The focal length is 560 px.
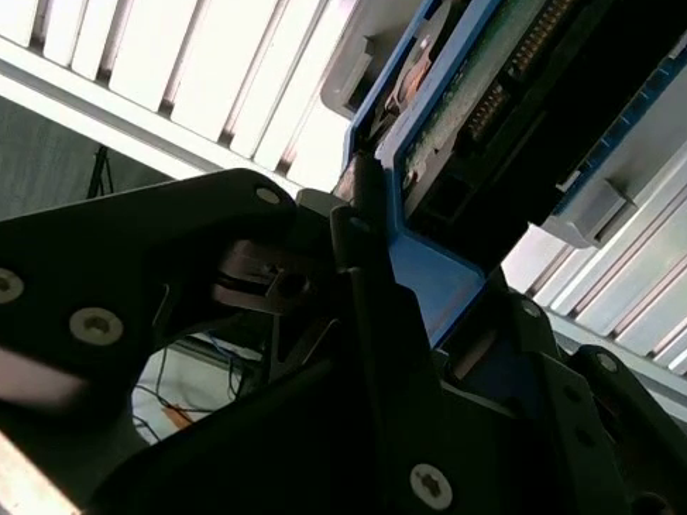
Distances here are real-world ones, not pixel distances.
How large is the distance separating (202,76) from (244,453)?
1.011 feet

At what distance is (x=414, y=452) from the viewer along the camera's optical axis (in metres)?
0.071

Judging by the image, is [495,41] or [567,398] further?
[495,41]

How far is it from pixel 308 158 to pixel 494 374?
0.265m

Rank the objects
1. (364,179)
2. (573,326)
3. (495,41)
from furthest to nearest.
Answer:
(573,326), (364,179), (495,41)

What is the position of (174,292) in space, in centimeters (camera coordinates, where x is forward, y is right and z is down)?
(10.0, -3.0, 0.6)

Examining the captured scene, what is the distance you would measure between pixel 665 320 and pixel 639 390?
1.111 feet

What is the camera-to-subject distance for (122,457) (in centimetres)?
7.1

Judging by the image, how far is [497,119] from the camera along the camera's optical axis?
11.6 centimetres

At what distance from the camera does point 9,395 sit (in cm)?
7.0

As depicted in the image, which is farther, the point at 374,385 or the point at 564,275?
the point at 564,275

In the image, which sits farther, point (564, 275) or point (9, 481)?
point (564, 275)

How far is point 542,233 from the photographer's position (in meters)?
0.372

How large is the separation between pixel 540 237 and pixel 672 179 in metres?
0.089

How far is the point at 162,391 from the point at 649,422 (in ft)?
4.787

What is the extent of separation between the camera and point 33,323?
2.78 inches

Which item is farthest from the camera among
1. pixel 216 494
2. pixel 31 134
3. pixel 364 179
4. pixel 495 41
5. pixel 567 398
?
pixel 31 134

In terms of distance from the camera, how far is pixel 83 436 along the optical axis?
2.82 inches

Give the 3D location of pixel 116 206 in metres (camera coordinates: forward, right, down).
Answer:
(0.094, -0.037, -0.008)

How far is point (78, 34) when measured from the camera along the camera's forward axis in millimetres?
332

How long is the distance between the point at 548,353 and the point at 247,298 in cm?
6.2

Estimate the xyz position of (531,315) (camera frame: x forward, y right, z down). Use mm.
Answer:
(126, 43, 13)

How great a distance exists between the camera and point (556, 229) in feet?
1.188
